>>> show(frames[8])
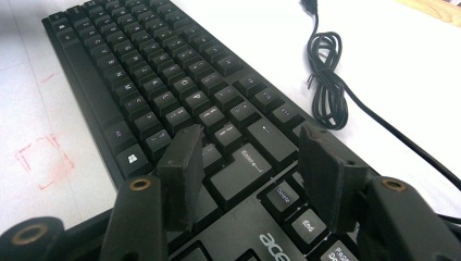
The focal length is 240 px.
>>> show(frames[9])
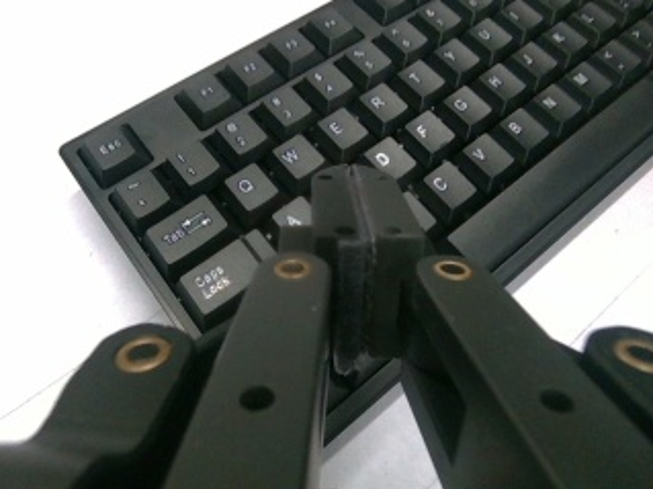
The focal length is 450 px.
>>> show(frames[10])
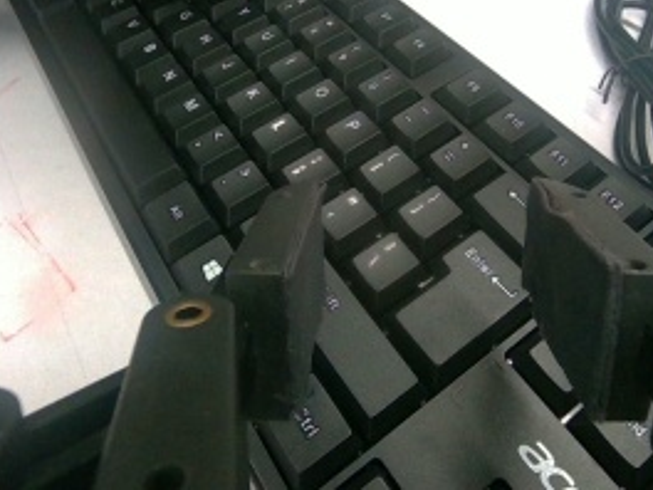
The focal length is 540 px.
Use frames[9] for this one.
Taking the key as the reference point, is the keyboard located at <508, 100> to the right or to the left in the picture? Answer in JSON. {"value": "right"}
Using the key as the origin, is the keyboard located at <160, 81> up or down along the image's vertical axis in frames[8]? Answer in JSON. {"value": "up"}
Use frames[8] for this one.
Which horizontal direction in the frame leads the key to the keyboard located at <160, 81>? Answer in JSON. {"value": "left"}
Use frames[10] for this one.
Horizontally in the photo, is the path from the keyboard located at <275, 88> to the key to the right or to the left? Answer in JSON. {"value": "right"}
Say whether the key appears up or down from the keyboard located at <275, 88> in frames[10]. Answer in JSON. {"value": "down"}
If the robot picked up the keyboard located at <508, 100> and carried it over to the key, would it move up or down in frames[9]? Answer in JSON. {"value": "down"}
